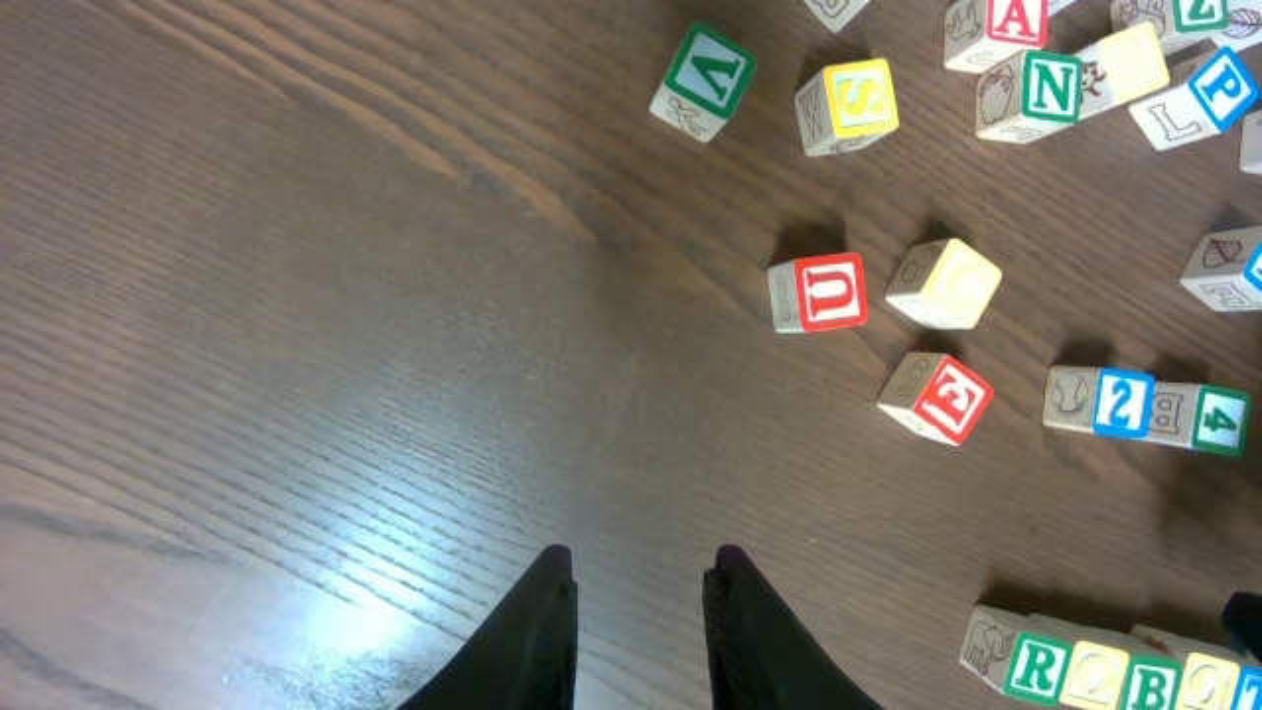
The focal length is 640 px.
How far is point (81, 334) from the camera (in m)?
0.25
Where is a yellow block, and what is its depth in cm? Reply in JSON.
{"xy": [860, 81], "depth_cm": 26.4}
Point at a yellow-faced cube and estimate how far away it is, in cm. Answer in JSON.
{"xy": [949, 277], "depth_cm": 27.2}
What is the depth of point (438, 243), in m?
0.27
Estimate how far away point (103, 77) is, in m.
0.25
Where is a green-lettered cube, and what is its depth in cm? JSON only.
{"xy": [702, 87], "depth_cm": 25.3}
